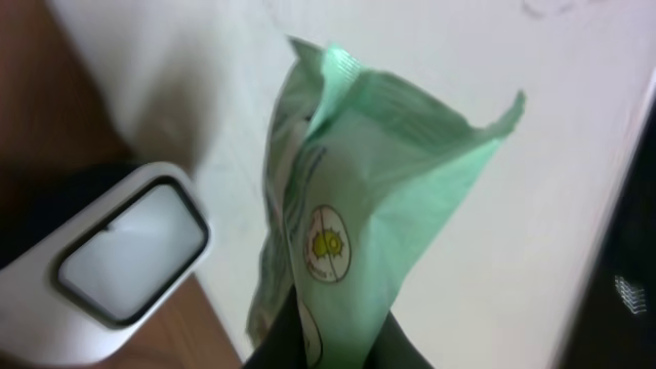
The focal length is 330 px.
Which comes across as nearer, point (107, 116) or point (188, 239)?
point (188, 239)

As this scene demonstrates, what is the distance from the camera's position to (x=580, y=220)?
0.790ft

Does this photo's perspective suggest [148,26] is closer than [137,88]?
Yes

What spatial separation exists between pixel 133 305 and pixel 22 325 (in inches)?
2.01

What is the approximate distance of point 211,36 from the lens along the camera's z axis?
0.726 ft

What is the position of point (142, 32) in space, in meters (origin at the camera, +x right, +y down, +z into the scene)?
(-0.126, -0.104, 0.228)

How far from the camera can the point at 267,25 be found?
8.29 inches

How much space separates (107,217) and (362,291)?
172 mm

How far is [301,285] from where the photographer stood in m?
0.070

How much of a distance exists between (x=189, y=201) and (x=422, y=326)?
244 millimetres

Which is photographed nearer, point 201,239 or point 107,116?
point 201,239

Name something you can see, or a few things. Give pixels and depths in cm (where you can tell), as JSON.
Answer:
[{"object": "scanner", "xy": [129, 251], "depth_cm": 19.6}, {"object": "floppy green packet", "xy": [358, 185]}]

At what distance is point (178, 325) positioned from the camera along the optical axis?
33.1 centimetres

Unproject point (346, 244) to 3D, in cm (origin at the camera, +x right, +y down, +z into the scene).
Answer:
(0.4, 1.2, 6.7)

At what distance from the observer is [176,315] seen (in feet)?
1.075

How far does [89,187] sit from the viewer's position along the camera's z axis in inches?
7.84

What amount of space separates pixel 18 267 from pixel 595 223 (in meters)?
0.353

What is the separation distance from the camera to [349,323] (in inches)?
2.60
